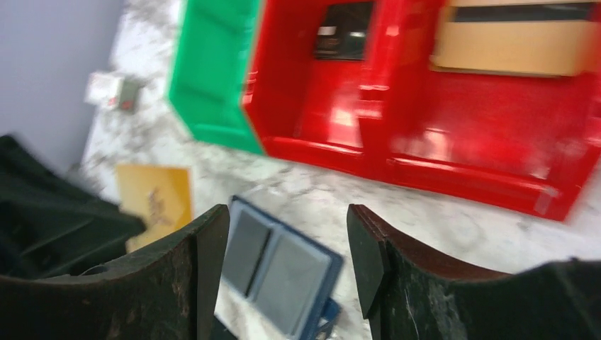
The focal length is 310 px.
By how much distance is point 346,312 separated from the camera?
284 mm

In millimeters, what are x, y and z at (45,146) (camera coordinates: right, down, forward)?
(-511, -50, 602)

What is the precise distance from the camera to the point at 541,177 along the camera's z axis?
211 mm

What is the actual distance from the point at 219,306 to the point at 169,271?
1.090 feet

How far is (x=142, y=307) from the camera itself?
0.067 metres

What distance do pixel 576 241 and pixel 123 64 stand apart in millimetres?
673

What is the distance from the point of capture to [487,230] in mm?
227

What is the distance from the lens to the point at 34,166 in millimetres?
226

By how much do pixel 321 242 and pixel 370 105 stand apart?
6.08 inches

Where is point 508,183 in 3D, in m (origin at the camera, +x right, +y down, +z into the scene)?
(0.124, 0.007, 0.184)

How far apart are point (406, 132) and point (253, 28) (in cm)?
24.6

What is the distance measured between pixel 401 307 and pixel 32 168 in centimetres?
27.1

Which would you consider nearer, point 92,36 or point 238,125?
point 238,125

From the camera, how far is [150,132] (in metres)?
0.493

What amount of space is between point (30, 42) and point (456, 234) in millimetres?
719

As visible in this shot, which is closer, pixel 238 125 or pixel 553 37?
pixel 553 37

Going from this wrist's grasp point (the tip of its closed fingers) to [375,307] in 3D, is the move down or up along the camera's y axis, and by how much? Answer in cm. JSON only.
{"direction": "down", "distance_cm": 2.5}

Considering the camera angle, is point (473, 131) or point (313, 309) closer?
point (473, 131)

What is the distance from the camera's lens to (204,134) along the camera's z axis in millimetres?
361

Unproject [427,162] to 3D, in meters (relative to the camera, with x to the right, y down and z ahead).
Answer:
(0.085, -0.007, 0.208)

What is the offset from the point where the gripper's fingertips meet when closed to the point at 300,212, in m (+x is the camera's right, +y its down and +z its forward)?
(0.004, 0.024, 0.172)

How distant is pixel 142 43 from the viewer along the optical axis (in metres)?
0.529

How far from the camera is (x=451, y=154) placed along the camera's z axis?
0.801 feet

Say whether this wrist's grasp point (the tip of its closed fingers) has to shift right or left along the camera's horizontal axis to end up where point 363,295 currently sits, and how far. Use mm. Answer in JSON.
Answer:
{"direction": "right", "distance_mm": 30}

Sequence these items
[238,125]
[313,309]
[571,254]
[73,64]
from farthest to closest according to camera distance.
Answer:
[73,64] → [238,125] → [313,309] → [571,254]

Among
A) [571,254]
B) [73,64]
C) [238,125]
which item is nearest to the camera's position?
[571,254]

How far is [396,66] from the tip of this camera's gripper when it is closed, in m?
0.124
